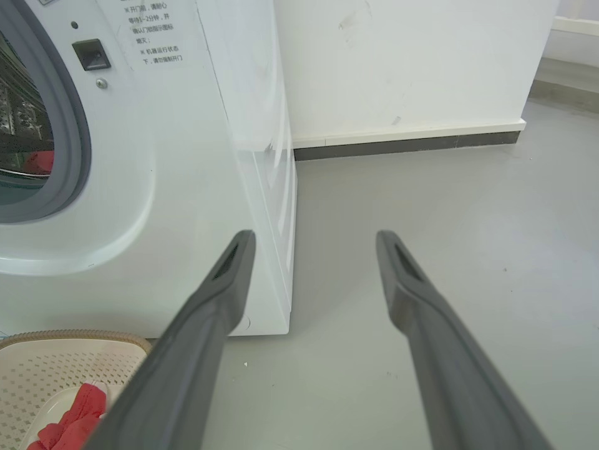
Could you tell me how far apart point 159,162 and point 332,269 really are? (in centimeters) No need to be exact. Digits only. Answer: 46
How far do you reckon point 352,297 is from point 376,324? (in centimeters) No need to be exact. Digits only. Answer: 7
Quick one: depth of point 354,26? (in centimeters) No need to be exact. Digits only. Answer: 73
Work out how far point 561,314 is from point 459,359. (in centimeters) No need to be exact. Digits only. Answer: 67
